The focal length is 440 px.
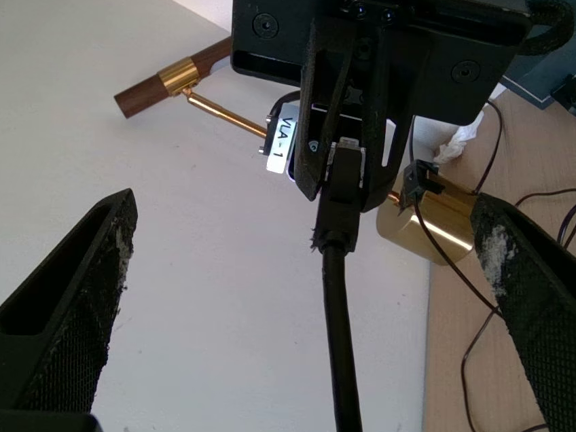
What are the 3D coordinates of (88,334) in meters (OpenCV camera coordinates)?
(-0.039, 0.023, 0.085)

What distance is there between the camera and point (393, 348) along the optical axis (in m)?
0.57

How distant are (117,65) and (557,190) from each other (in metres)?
0.61

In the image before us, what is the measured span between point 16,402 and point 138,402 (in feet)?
1.36

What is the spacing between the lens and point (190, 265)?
0.53m

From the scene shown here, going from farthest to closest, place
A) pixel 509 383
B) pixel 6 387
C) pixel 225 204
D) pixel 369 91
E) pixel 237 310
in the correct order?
pixel 225 204 > pixel 237 310 > pixel 509 383 > pixel 369 91 > pixel 6 387

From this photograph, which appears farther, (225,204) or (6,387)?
(225,204)

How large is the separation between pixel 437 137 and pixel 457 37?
672mm

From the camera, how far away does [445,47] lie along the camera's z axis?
0.17 m

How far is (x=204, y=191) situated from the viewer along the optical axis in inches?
23.41

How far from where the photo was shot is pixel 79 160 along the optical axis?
54.5 centimetres

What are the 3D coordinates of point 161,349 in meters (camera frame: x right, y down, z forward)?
(-0.134, 0.142, 0.463)

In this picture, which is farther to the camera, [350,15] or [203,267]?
[203,267]

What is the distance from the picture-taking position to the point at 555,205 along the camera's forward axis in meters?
0.50

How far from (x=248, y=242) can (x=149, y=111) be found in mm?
242

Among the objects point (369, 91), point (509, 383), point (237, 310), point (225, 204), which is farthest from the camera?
point (225, 204)

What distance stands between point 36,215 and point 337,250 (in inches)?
18.60

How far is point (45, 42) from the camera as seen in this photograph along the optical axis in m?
0.61

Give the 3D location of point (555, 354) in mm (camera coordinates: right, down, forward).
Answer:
(49, 25, 81)

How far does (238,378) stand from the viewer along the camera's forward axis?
476 mm

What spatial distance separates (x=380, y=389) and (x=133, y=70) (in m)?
0.56

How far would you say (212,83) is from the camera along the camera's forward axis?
0.69 metres

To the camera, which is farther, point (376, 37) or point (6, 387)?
point (376, 37)
